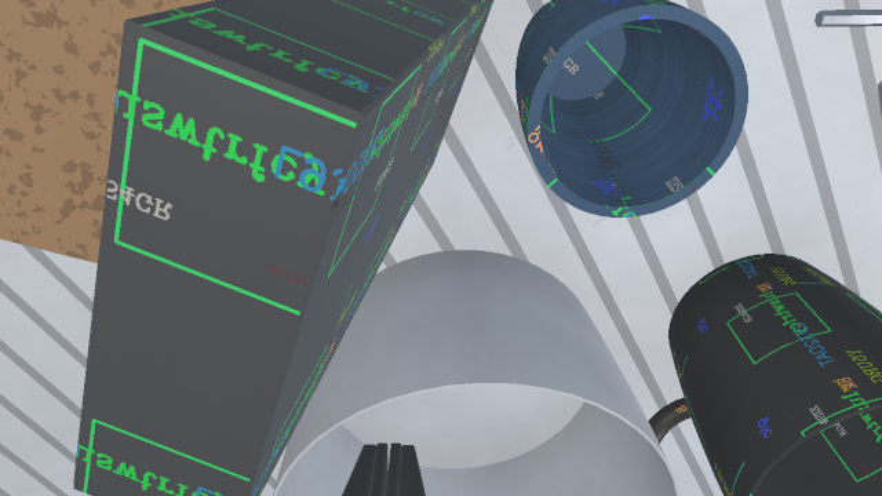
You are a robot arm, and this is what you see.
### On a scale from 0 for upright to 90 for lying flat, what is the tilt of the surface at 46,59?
~90 deg.

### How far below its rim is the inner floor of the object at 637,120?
~77 mm.

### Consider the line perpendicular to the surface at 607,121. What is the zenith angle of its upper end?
~80 deg.

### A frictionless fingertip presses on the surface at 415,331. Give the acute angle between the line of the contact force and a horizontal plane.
~4 deg.

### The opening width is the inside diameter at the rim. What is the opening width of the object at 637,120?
~54 mm.

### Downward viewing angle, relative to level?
~60 deg.

